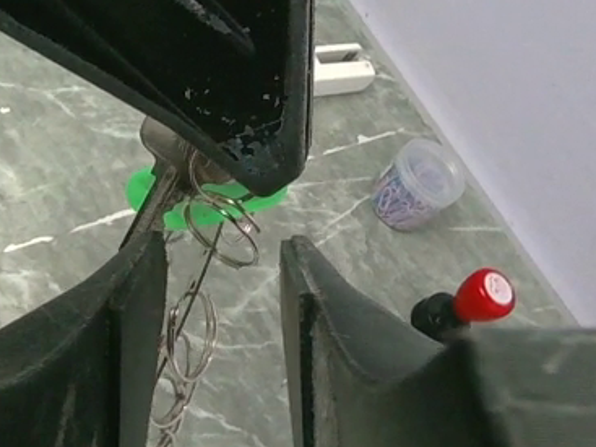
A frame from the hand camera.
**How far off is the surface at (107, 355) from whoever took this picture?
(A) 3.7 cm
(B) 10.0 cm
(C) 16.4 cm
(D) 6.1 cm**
(B)

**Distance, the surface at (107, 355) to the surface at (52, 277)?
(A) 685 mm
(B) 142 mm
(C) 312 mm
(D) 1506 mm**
(C)

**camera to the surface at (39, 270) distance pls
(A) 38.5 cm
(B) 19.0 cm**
(A)

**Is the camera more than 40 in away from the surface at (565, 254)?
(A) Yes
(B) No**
(B)

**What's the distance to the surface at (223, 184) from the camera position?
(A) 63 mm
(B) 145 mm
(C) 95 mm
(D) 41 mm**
(B)

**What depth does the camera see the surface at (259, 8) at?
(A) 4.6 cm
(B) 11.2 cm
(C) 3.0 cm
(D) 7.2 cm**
(B)

